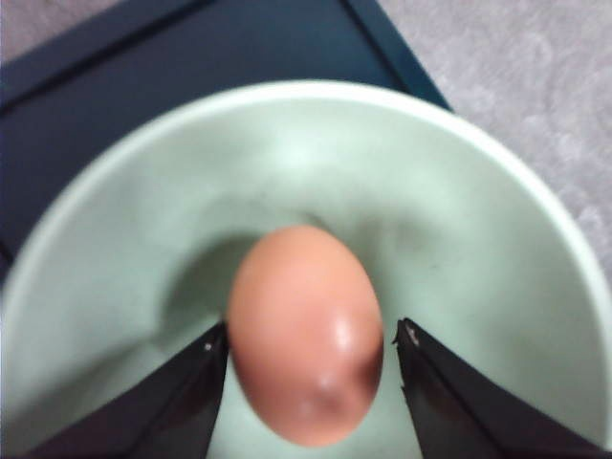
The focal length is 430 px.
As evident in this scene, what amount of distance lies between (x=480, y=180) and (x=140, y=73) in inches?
4.70

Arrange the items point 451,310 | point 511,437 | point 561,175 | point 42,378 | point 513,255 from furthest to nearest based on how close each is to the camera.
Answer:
point 561,175 → point 451,310 → point 513,255 → point 42,378 → point 511,437

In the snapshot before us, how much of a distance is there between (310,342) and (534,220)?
62mm

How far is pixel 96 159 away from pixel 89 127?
11 millimetres

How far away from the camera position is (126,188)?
0.324 feet

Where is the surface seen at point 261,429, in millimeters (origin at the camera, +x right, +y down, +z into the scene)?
(-18, 65, 141)

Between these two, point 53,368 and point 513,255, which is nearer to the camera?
point 53,368

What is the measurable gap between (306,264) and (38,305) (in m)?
0.059

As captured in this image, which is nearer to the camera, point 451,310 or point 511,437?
point 511,437

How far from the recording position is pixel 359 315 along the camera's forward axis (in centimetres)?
10.7

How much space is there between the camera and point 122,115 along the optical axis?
0.493 ft

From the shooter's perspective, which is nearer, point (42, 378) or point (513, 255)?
point (42, 378)

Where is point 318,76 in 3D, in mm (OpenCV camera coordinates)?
(0, -56, 162)

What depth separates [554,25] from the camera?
7.18 inches

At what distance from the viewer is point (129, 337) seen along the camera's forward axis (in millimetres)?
119

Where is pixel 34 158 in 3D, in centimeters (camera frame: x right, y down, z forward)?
(-9.4, -2.3, 14.5)

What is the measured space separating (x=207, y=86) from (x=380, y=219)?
7.8cm

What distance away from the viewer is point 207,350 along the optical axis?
0.104m

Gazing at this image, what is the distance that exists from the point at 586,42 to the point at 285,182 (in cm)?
14.8

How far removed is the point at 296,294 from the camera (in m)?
0.105

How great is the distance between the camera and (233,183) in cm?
12.3

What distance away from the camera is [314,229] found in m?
0.122

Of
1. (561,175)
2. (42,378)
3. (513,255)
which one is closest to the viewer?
(42,378)
